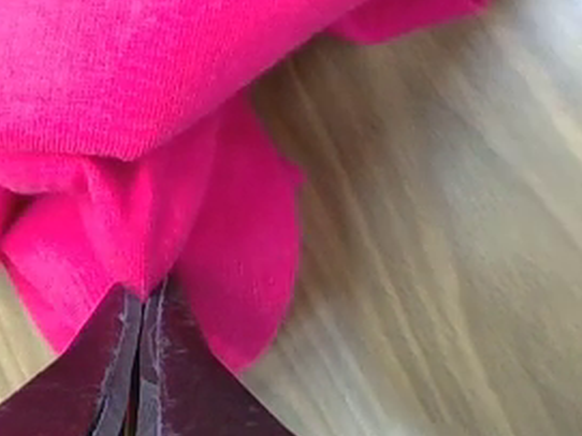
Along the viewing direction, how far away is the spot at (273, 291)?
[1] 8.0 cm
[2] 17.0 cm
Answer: 2
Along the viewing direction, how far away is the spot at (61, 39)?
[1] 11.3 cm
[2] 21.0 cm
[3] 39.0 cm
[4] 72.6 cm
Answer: 1
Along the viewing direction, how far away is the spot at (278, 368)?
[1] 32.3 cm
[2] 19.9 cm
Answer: 2
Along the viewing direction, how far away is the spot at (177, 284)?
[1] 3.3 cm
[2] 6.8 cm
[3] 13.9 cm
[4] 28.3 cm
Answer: 3
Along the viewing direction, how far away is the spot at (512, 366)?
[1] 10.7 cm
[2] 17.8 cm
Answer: 2
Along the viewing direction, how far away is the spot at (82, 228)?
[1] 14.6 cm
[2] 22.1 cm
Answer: 1
